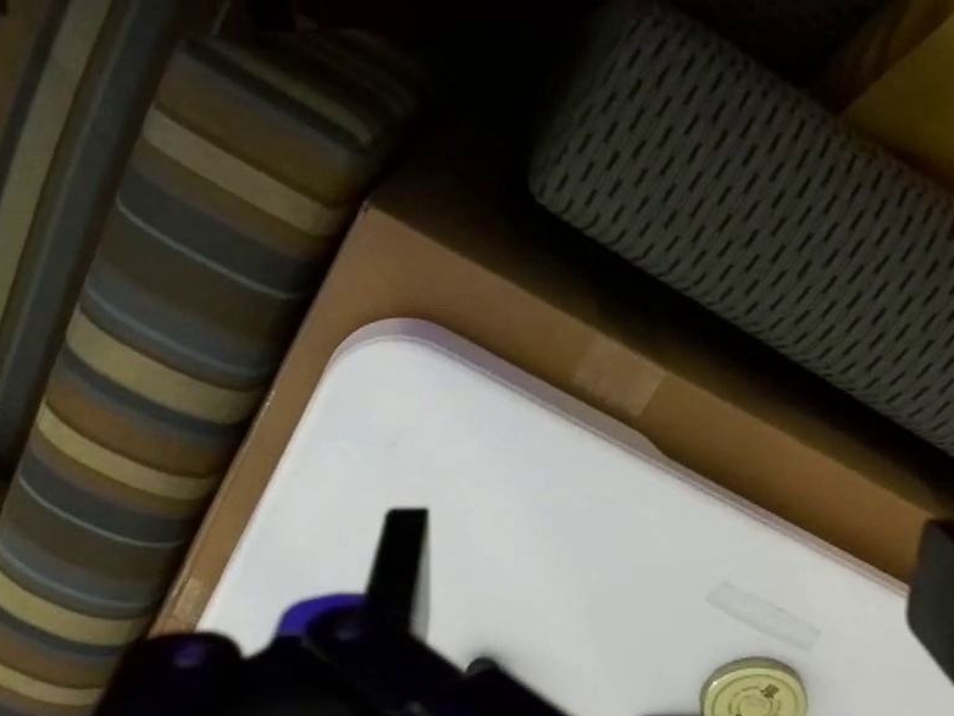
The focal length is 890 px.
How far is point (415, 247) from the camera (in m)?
0.51
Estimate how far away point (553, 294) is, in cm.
52.9
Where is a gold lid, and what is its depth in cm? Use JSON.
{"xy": [754, 693], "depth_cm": 57.5}
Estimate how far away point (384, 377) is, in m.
0.50
